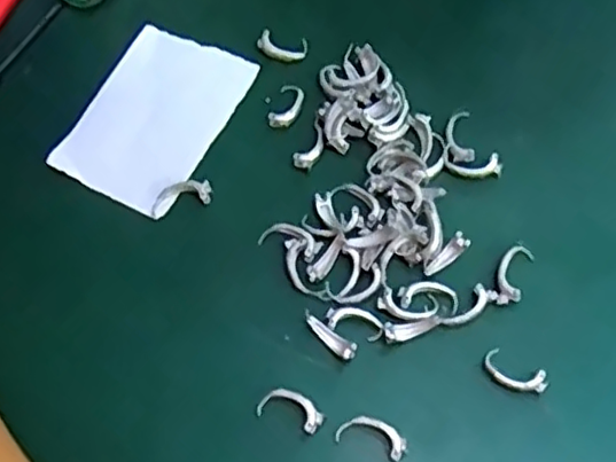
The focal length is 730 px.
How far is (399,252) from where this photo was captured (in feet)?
0.857

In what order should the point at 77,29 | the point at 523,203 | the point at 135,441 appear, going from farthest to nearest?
the point at 77,29 → the point at 523,203 → the point at 135,441

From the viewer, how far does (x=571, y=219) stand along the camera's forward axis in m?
0.266

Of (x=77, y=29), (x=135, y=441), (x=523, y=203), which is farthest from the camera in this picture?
(x=77, y=29)

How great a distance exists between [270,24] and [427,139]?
82 mm

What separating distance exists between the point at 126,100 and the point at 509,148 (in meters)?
0.154

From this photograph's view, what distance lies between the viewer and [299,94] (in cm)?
29.1

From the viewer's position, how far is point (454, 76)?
11.46 inches

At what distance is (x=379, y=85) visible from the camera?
28.8 cm

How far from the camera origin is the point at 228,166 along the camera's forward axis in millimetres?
283

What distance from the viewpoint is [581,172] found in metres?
0.274

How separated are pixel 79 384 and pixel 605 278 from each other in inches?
7.32

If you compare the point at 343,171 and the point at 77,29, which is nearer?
the point at 343,171

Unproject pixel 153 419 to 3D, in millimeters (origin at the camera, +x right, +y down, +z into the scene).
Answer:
(-52, 63, 245)

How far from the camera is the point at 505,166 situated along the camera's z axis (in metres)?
0.275

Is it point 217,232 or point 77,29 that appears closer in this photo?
point 217,232

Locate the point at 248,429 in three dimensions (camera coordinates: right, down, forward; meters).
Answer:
(-0.020, 0.067, 0.244)

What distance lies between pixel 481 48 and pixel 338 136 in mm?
73

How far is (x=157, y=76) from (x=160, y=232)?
6.9 cm

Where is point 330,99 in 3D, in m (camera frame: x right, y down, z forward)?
(0.009, -0.052, 0.286)

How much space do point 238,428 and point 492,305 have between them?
0.320 ft

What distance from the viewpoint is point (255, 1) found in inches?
12.07

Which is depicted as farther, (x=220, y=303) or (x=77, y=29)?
(x=77, y=29)
